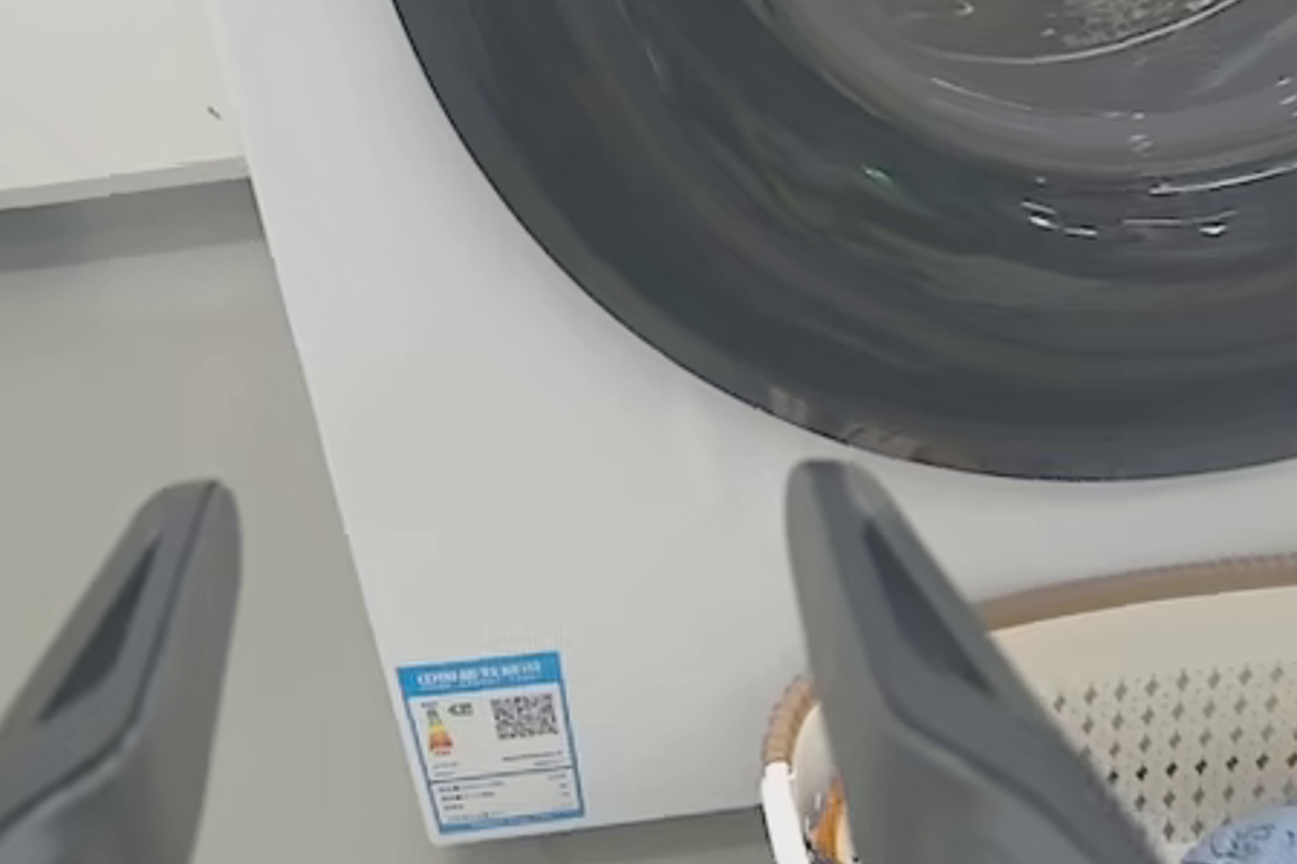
> Which way must the basket at <1232, 674> move to reach the blue label sticker, left or right?
left
> The gripper's maximum opening is 10 centimetres. Is the blue label sticker too wide to go between the fingers? (Y/N)
N.
